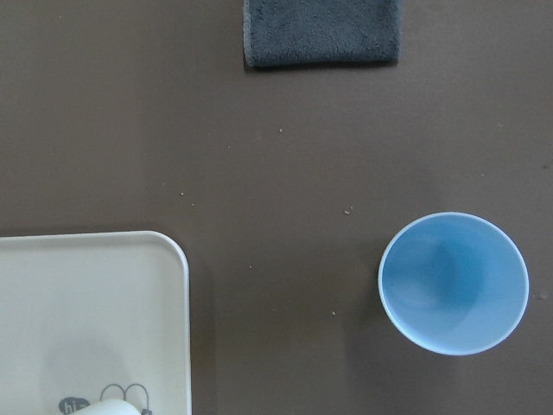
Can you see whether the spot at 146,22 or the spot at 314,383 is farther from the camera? spot at 146,22
